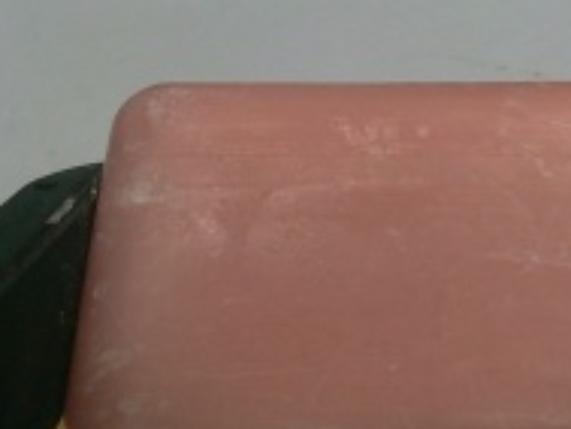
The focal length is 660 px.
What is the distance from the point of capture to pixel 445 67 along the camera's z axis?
0.237 m

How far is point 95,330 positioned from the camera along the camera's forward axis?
75mm

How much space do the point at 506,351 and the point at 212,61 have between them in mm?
188

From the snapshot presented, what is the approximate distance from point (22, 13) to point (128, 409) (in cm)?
21.8

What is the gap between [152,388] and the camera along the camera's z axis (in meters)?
0.071

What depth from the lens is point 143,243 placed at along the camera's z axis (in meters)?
0.077

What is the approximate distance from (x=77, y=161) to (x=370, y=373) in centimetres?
17.0

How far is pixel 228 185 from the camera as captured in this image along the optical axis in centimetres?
7.9

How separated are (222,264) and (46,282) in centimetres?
2.0

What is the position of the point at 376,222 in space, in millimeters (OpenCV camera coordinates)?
(11, 1, 76)

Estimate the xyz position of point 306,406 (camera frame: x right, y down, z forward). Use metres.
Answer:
(0.002, 0.020, 0.070)

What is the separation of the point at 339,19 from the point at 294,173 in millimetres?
184

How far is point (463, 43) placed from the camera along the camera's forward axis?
0.243 m

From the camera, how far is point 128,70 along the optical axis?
0.235 metres

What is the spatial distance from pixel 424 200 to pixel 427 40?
0.183 meters

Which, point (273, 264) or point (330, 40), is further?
point (330, 40)

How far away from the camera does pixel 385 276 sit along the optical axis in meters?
0.074

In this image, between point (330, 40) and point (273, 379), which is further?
point (330, 40)

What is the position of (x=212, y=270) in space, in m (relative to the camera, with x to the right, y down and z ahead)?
(-0.008, 0.006, 0.075)

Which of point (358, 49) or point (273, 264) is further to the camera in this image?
point (358, 49)

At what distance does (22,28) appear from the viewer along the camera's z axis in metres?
0.244
